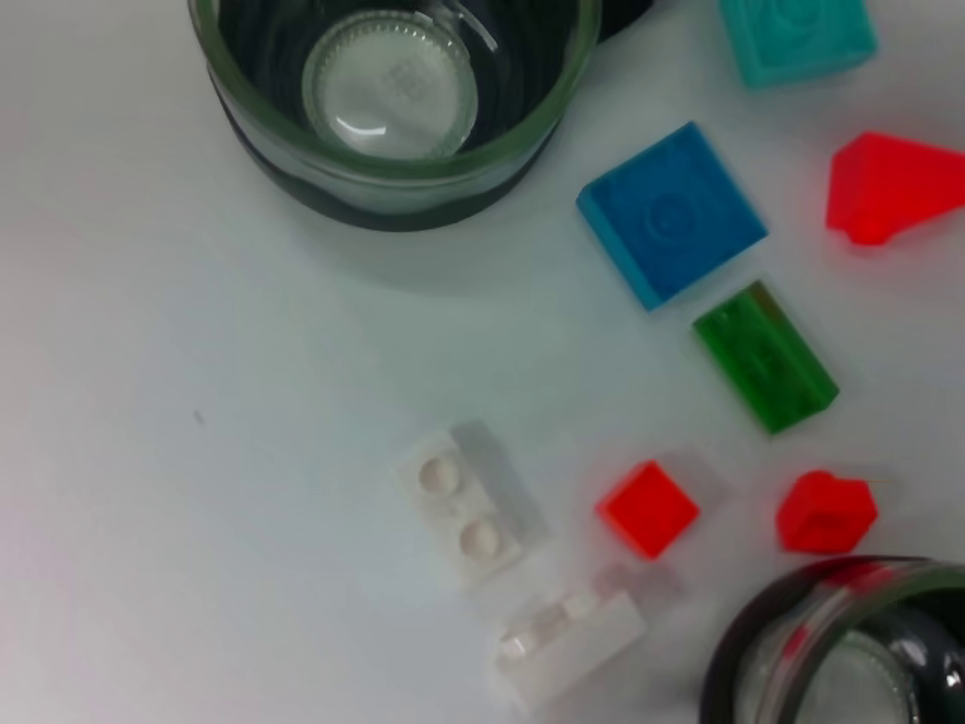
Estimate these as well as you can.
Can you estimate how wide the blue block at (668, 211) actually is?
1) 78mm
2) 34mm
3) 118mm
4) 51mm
2)

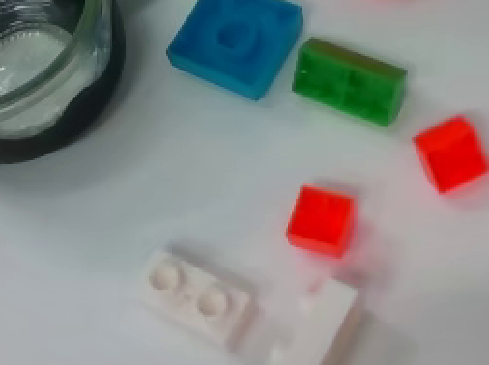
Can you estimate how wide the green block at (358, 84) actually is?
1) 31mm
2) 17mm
2)

